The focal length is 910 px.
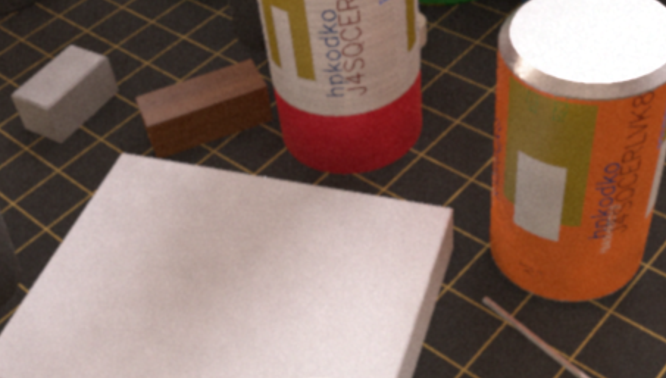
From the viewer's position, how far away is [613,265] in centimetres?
38.4

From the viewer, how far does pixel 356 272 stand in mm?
388

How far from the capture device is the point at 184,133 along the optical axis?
0.489 meters

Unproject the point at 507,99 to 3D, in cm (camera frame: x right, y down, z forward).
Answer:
(6.5, -3.3, 34.4)

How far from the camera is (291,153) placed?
1.593 ft

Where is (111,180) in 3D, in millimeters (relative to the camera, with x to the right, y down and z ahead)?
(-110, -4, 444)

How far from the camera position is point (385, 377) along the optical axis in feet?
1.151

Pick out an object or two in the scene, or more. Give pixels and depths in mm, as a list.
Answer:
- block (205, 108): 483 mm
- can (581, 137): 330 mm
- box (218, 308): 382 mm

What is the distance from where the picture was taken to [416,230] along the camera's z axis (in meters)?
0.402

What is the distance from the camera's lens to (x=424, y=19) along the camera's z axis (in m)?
0.535

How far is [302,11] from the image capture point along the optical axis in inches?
15.86
